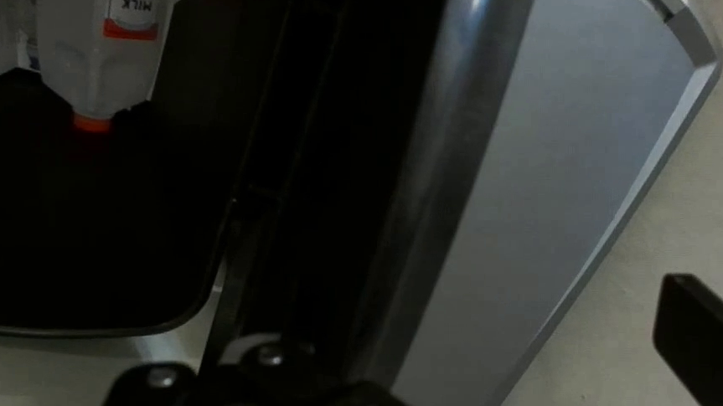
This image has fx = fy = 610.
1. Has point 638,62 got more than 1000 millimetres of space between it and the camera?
nope
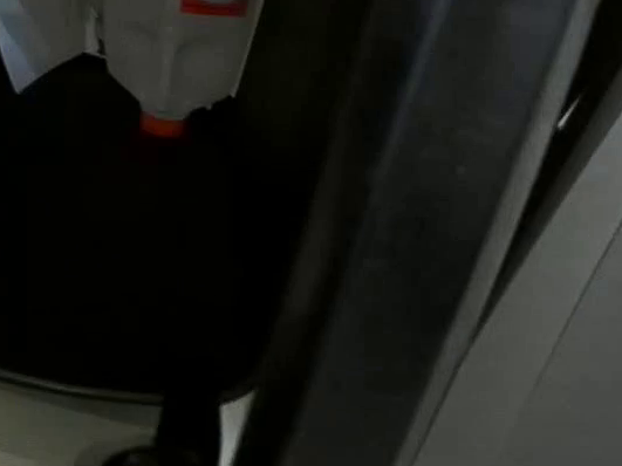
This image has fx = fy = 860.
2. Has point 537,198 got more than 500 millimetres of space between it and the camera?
nope
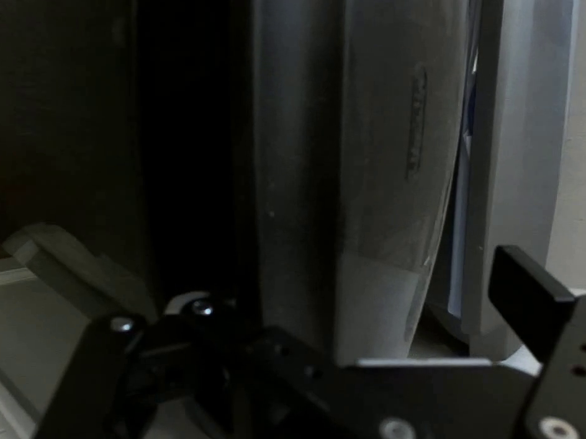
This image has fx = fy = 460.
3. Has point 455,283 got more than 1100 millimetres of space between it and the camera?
nope
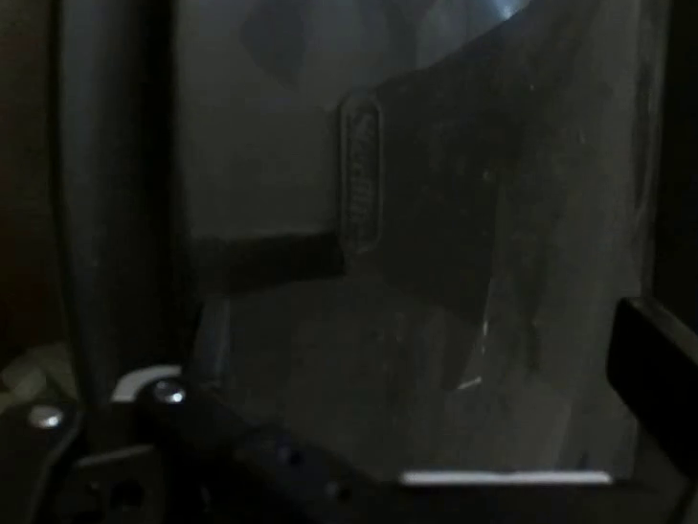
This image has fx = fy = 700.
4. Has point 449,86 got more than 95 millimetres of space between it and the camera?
yep
